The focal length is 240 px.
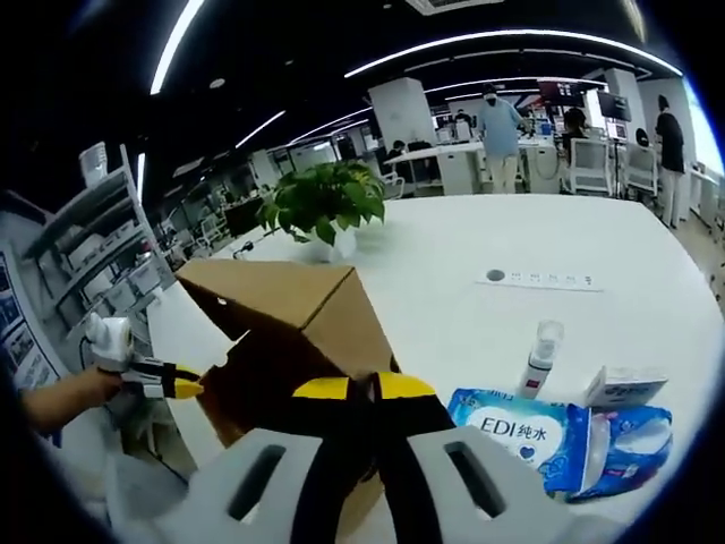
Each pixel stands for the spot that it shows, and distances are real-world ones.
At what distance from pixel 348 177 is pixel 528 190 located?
2.758 m

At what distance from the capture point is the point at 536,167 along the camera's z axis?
79.83 inches

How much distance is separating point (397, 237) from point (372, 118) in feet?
18.540

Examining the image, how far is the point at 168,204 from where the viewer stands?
171.05 inches

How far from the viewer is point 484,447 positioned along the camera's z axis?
46mm

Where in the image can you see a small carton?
(621, 385)

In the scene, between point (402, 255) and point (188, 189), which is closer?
point (402, 255)

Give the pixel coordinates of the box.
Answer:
(283,374)

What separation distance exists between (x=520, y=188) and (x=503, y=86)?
13.594ft

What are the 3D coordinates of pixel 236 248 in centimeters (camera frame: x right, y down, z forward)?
(-78.5, -11.9, 132.1)

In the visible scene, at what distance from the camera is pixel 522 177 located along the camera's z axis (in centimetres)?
225.3

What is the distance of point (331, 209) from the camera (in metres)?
0.602

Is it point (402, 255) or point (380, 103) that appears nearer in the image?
point (402, 255)

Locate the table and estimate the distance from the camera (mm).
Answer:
[453,272], 493 mm

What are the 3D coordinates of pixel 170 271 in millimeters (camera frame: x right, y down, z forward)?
(-1674, 29, 1572)

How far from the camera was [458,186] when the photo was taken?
276.6cm

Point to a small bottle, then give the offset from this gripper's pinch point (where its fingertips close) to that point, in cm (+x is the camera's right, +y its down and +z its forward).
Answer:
(542, 354), offset (15.6, 2.6, 4.0)

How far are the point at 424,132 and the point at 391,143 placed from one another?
836mm

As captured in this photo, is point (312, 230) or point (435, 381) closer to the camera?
point (435, 381)

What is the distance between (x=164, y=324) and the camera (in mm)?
711

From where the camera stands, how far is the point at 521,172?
2241 millimetres
